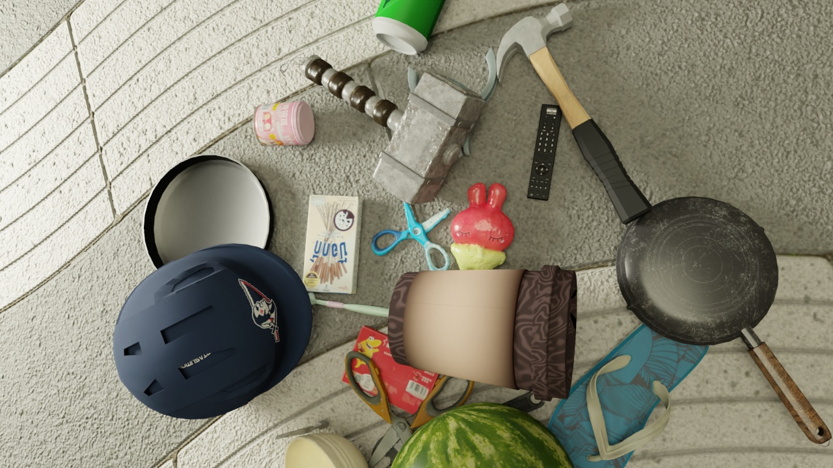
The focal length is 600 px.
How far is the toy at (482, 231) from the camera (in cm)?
85.9
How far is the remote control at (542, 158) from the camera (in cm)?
86.6
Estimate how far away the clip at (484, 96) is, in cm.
89.5
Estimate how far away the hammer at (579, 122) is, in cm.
83.4
